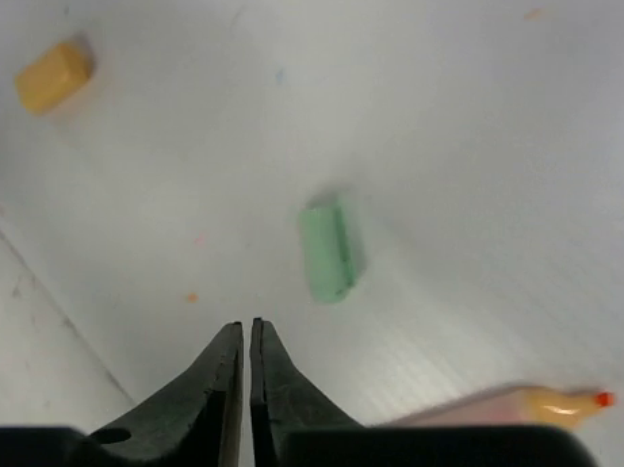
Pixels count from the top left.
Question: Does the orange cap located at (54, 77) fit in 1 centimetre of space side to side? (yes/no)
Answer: No.

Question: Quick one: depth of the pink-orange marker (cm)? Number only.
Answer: 20.2

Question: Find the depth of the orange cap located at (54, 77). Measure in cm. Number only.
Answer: 28.0

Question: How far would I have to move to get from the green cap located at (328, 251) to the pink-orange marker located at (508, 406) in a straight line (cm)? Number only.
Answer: 9.1

